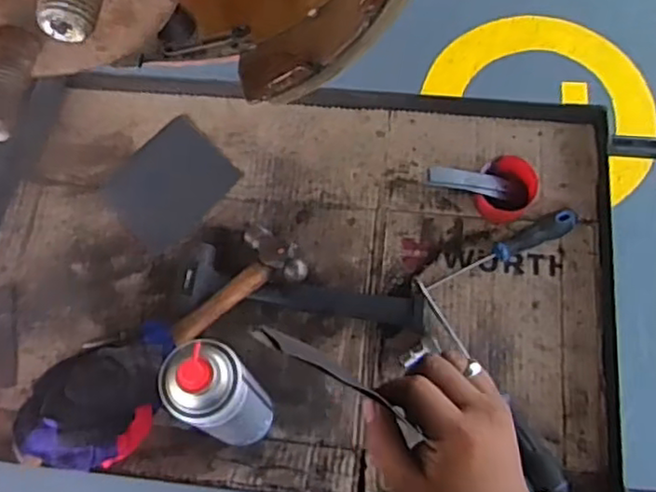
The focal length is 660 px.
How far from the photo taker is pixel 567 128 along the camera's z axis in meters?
0.770

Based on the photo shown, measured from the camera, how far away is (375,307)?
707mm

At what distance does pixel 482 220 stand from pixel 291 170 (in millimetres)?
229

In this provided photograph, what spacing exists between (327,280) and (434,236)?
5.15 inches

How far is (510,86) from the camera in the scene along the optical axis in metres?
1.690

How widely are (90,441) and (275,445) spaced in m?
0.181

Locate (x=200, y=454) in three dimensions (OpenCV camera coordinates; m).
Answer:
(-0.131, 0.215, 0.686)

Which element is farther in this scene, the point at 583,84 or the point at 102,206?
the point at 583,84

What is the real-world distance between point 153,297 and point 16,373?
164 mm

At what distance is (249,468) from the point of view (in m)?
0.667

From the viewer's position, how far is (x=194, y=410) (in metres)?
0.515

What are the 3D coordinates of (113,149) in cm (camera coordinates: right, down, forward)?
(-26.2, -11.8, 81.1)

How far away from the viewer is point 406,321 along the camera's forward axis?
2.288 feet

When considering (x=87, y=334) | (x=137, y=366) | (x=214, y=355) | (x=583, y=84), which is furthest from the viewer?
(x=583, y=84)

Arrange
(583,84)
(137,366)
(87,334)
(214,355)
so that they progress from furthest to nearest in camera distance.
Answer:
1. (583,84)
2. (87,334)
3. (137,366)
4. (214,355)

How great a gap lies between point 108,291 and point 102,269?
0.090ft

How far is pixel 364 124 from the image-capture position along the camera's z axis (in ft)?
2.610

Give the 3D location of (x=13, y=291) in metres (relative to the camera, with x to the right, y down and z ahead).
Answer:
(-0.356, 0.051, 0.750)

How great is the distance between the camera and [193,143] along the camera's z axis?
80.2cm

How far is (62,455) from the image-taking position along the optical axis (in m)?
0.627

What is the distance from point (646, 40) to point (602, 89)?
0.288 meters

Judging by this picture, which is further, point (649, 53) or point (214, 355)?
point (649, 53)

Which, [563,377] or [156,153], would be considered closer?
[563,377]
